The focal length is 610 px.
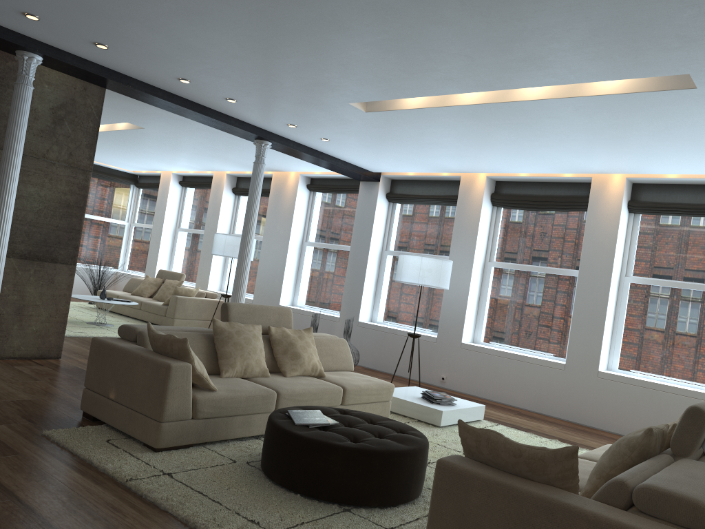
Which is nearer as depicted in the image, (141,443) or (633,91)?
(141,443)

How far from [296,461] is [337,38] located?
2922mm

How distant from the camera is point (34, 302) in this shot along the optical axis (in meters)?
6.16

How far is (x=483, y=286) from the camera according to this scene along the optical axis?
8.65m

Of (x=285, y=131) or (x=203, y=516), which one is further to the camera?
(x=285, y=131)

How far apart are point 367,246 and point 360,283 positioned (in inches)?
23.1

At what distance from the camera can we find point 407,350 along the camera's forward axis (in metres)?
8.93

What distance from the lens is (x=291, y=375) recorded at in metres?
5.18

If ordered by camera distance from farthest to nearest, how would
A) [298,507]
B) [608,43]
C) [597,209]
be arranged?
1. [597,209]
2. [608,43]
3. [298,507]

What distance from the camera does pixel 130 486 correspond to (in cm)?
327

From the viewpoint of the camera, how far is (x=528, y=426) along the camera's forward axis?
22.0 feet

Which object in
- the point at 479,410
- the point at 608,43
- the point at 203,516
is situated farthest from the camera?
the point at 479,410

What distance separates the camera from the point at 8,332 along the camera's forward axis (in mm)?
5989

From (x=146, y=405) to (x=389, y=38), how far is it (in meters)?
2.97

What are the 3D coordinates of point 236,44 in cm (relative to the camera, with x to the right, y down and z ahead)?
(-92, -175, 485)

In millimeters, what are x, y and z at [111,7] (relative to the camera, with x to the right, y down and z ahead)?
(-1779, -1890, 4500)

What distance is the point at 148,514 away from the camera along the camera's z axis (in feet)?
9.77

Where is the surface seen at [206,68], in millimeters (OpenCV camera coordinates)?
(-1339, -1793, 5589)

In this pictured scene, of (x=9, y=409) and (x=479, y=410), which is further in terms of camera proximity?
(x=479, y=410)

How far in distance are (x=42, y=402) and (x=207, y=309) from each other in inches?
235

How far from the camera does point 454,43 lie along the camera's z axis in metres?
4.19

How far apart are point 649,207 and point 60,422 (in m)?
6.60

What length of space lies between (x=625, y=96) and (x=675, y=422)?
2477 millimetres
